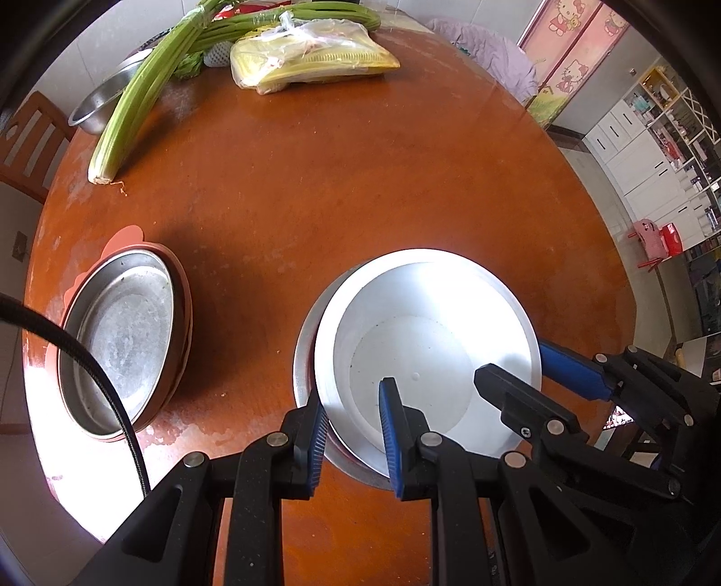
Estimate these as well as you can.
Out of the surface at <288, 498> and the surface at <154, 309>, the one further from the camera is the surface at <154, 309>.
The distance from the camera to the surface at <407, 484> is 6.4 cm.
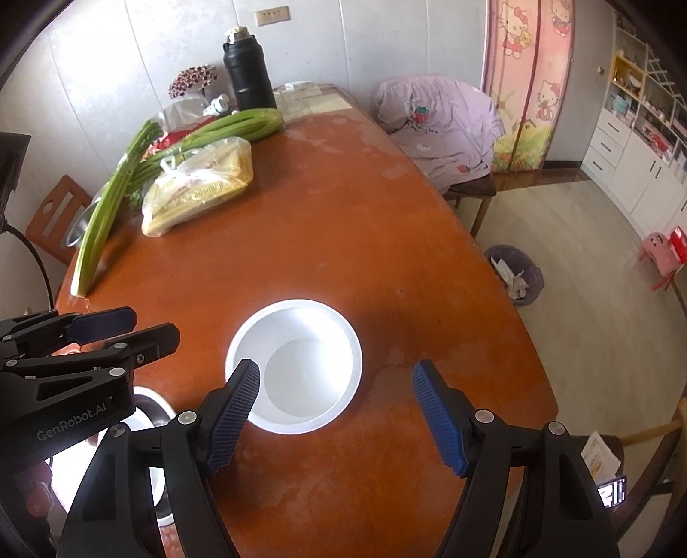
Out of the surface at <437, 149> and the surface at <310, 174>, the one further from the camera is the surface at <437, 149>.
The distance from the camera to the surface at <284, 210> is 36.6 cm.
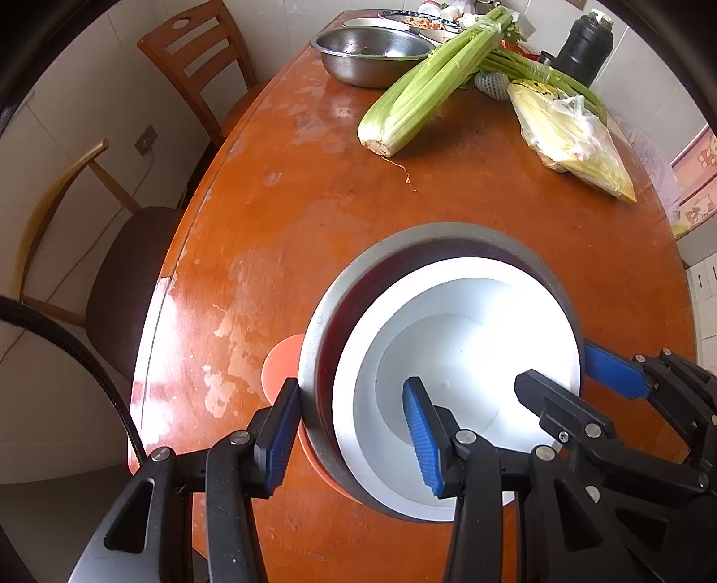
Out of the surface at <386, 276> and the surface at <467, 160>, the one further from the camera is the surface at <467, 160>.
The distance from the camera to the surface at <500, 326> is 12.2 cm.
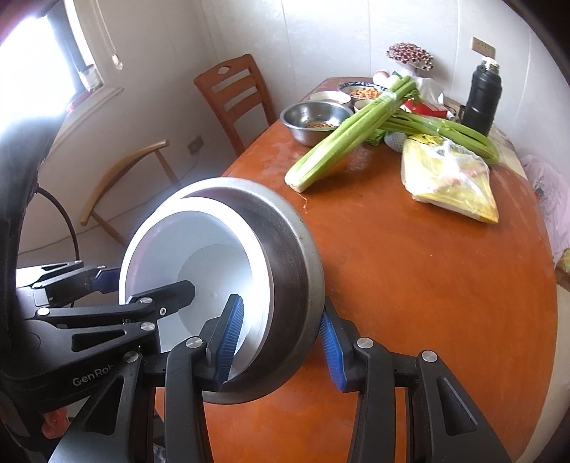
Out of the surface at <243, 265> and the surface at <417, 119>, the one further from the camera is the surface at <417, 119>.
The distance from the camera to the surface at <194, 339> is 7.6 cm.
